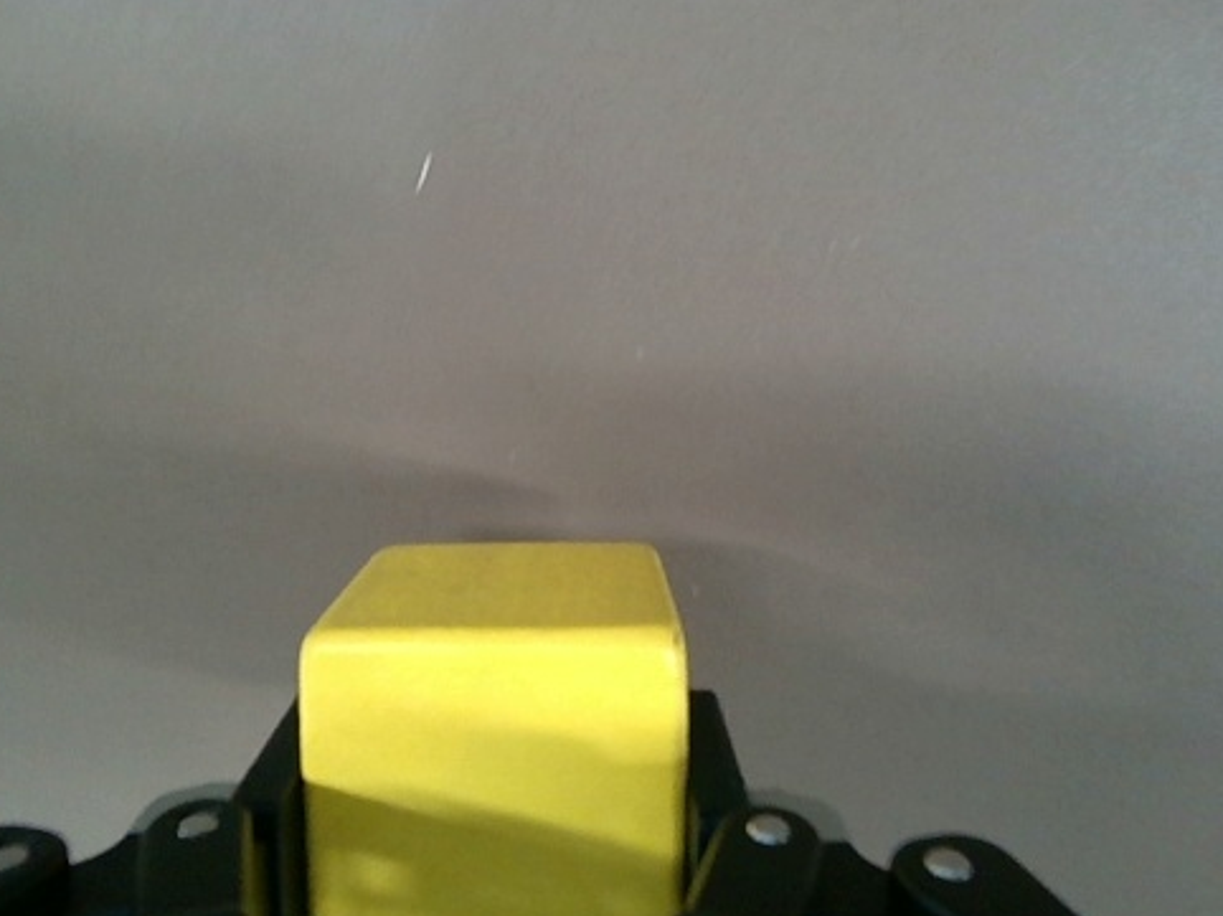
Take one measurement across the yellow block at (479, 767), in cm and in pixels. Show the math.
Actual size ≈ 4.9 cm
Opposite edges: (300, 767), (686, 767)
Size in the image = 686 - 300 = 386 px
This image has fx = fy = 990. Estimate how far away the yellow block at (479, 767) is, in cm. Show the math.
Distance from the camera = focal length * actual size / size in the image = 990 * 4.9 / 386 = 12.6 cm
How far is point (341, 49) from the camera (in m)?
0.186
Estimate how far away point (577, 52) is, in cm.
18.4
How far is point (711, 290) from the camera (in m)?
0.192
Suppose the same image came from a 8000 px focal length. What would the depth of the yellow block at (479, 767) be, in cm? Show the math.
Distance from the camera = focal length * actual size / size in the image = 8000 * 4.9 / 386 = 101.6 cm
